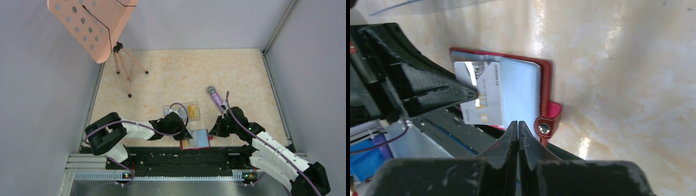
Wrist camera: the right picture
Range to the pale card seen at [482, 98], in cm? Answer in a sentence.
The camera sees the pale card seen at [482, 98] at a depth of 21.9 centimetres.
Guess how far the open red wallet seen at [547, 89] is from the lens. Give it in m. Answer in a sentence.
The estimated depth of the open red wallet seen at [547, 89] from the camera is 0.172 metres.
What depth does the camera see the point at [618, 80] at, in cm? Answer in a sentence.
The distance between the lens and the point at [618, 80] is 13.5 centimetres.
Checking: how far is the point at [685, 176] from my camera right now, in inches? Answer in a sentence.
In this image, the depth of the point at [685, 176] is roughly 5.2 inches.
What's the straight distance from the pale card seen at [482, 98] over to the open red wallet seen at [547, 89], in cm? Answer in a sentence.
The pale card seen at [482, 98] and the open red wallet seen at [547, 89] are 8.7 centimetres apart.
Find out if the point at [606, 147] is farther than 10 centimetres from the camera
Yes
